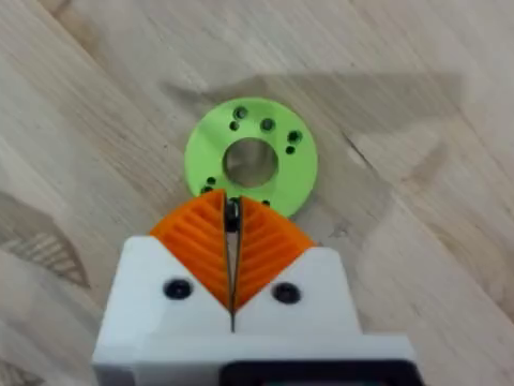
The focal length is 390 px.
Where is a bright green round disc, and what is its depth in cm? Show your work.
Location: (238, 118)
Edge pixels: (190, 138), (316, 167)
Size in pixels = √((316 - 190)² + (167 - 138)²) = 129 px
True size ≈ 8.6 cm
Distance = focal length × true size / size in pixels = 390 × 8.6 / 129 = 26.0 cm
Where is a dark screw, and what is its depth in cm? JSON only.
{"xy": [286, 293], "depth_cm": 13.7}
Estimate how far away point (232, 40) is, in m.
0.268
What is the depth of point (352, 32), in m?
0.262
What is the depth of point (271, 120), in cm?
25.9
